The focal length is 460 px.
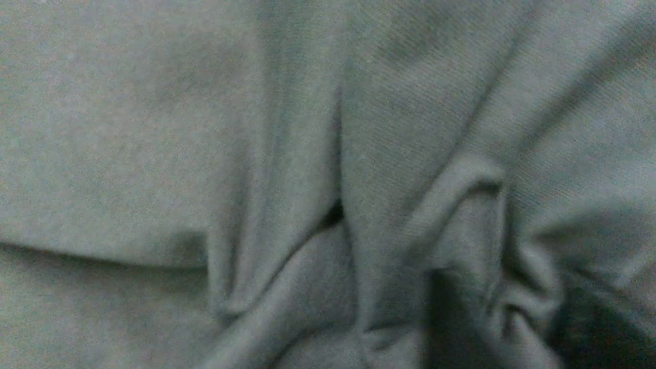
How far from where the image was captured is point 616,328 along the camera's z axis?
0.09m

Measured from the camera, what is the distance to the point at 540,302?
113 millimetres

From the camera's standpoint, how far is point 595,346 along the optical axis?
9.4cm

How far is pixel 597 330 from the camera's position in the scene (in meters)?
0.09

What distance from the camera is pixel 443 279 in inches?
4.20

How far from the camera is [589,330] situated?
9.6 centimetres

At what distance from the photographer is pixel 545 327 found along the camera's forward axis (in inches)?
4.38

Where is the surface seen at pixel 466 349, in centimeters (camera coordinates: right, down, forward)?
(2.5, 2.9, 8.5)

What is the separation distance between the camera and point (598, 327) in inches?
3.70

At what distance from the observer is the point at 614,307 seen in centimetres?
9.9
